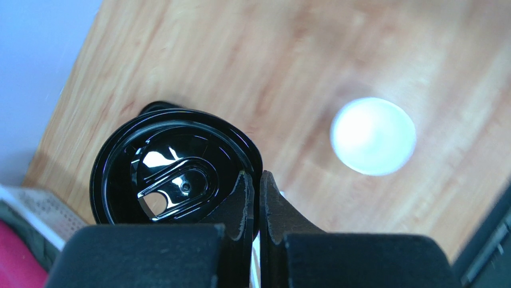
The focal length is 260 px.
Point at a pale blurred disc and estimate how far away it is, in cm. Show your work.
Location: (372, 136)
Edges: (333, 121), (412, 152)
Span in pixels = √((412 − 333)² + (152 − 121)²) = 85 px
Physical span ≈ 9.7 cm
Distance from the camera = focal length × physical span ÷ span in pixels = 260 × 9.7 ÷ 85 = 29.7 cm
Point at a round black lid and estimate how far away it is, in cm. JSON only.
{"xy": [174, 174], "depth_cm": 15.0}
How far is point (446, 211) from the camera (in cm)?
37.6
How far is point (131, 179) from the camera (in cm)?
14.6
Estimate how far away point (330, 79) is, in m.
0.397
